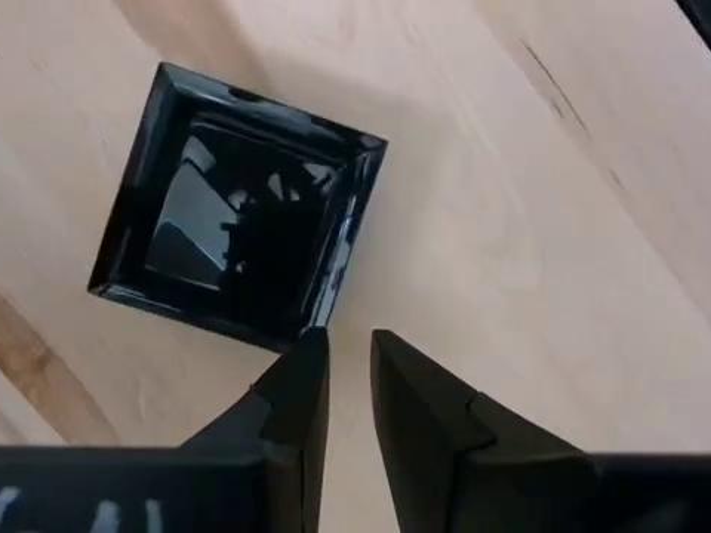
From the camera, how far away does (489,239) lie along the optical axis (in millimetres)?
156

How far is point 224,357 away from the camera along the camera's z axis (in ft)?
0.47

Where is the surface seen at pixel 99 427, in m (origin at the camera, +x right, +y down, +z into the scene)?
(-0.078, 0.049, 0.139)

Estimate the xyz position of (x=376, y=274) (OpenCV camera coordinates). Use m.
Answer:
(0.006, 0.003, 0.151)

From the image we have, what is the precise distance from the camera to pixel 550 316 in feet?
0.53

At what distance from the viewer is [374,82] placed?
150 millimetres

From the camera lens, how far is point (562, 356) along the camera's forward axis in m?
0.16

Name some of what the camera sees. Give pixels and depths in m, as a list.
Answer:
- square glossy black plate (237,222): 0.124 m

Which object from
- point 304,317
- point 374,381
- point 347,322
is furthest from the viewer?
point 347,322

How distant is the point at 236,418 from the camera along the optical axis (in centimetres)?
6.4

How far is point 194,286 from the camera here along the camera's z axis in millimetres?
123

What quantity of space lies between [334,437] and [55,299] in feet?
0.31

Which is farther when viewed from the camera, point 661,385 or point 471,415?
point 661,385

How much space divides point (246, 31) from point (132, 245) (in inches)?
2.93

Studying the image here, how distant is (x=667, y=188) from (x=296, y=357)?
143mm

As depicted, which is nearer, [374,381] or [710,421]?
[374,381]

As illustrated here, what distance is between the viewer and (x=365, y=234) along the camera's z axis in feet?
0.49

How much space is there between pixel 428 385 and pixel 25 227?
0.420 ft
